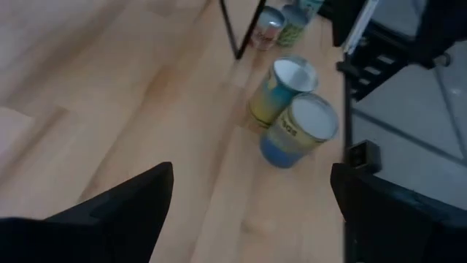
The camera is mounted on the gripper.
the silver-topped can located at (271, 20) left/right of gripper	Right
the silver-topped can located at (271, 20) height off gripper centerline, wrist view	10 cm up
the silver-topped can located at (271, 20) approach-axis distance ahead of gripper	38 cm
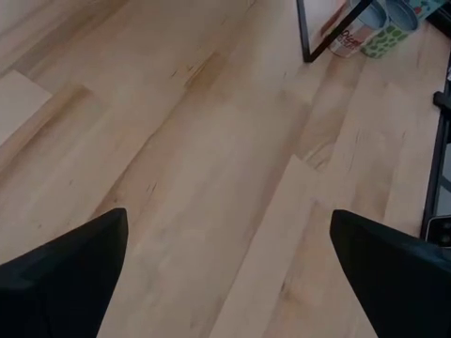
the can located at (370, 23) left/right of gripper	Right
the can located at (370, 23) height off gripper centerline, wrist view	10 cm up
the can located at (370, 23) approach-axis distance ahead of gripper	34 cm
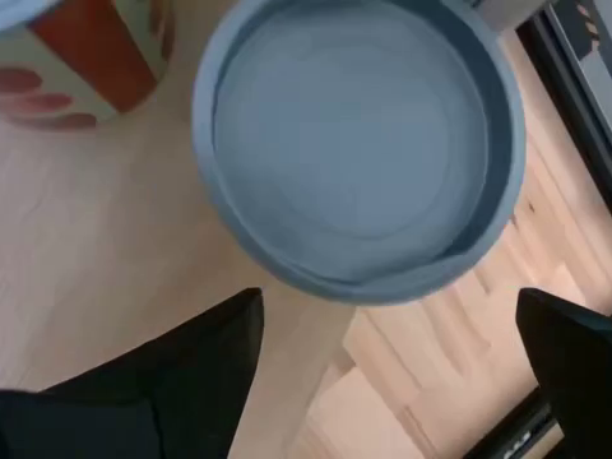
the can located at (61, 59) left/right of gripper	Left
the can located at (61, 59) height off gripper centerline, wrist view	6 cm up
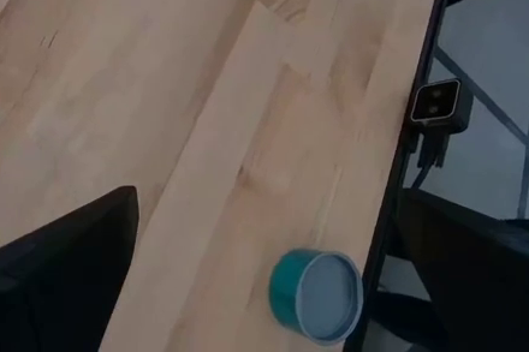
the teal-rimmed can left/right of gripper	Right
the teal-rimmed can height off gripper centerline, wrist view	14 cm down
